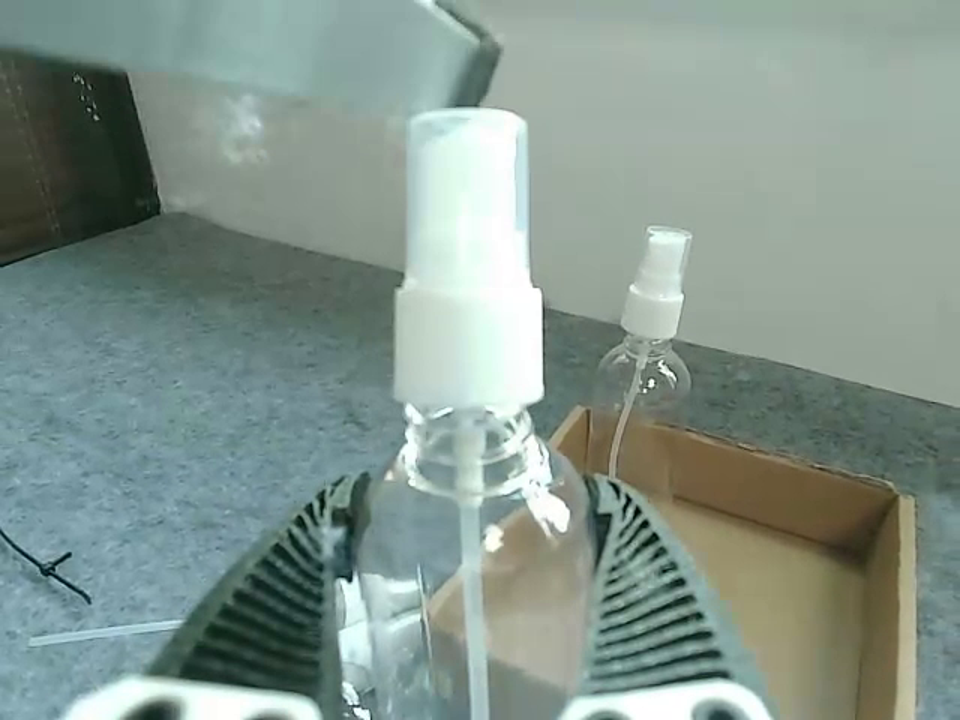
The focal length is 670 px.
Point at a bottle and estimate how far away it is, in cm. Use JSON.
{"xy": [641, 383], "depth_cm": 28.5}
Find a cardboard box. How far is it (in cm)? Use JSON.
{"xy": [804, 546], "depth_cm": 31.7}
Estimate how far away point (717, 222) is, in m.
0.442
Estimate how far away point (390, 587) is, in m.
0.103
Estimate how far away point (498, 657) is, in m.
0.102
